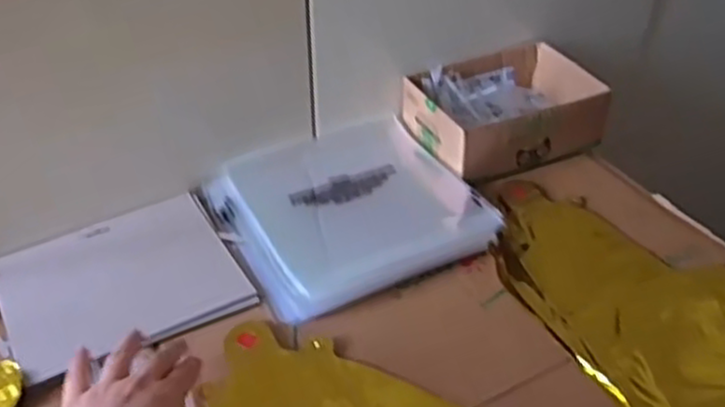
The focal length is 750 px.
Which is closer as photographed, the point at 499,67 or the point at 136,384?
the point at 136,384

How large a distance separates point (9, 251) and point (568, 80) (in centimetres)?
60.6

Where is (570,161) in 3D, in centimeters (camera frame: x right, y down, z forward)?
(22.4, -4.6, 80.4)

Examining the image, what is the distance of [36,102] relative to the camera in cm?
67.8

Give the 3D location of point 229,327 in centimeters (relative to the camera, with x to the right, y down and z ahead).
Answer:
(-11.2, 10.4, 62.6)

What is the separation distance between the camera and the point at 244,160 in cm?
76.7

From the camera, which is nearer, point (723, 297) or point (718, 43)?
point (723, 297)

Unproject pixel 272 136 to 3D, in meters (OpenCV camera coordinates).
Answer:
(-0.095, -0.070, 0.782)

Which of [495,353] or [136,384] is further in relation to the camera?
[495,353]

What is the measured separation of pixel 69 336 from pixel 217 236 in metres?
0.159

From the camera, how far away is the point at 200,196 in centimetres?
74.9

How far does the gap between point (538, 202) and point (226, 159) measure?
1.048 ft

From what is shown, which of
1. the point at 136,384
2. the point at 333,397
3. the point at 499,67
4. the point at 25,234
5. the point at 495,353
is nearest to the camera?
the point at 136,384

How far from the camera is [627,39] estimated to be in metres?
0.962

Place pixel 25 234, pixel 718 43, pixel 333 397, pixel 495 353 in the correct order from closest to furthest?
1. pixel 333 397
2. pixel 495 353
3. pixel 25 234
4. pixel 718 43

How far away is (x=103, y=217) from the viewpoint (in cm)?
73.6

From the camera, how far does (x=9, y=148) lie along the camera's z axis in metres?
0.676

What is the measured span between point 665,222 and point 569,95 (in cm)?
18.2

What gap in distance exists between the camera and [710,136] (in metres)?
1.337

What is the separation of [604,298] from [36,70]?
545 mm

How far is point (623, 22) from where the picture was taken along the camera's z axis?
3.080 ft

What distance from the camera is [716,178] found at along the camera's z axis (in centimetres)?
136.4

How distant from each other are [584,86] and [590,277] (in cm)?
24.0
